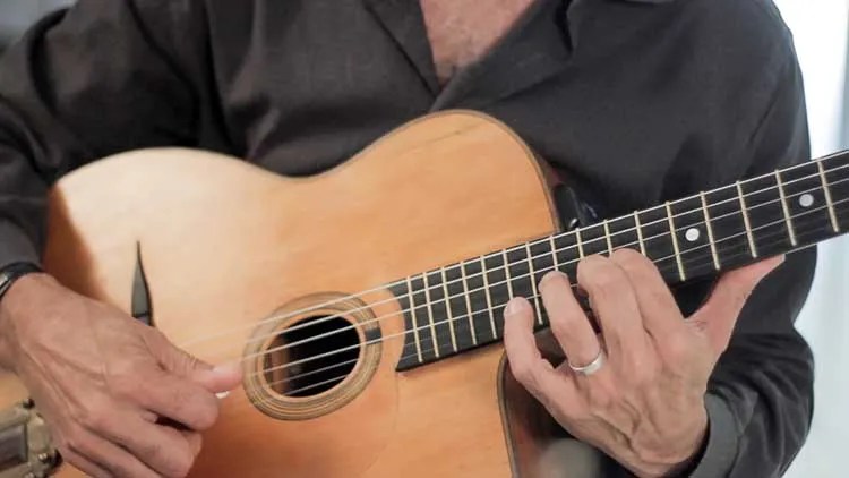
the fret wire located at (448, 310) tip-to-tip length: 52 millimeters
true width of the oval soundhole located at (311, 356): 65 millimeters
width across the guitar soundhole located at (311, 356): 74 millimeters
point-to-point distance the fret wire located at (448, 310)–the oval soundhole located at (311, 356): 105 millimeters
depth at the oval soundhole located at (311, 356): 1088 millimeters
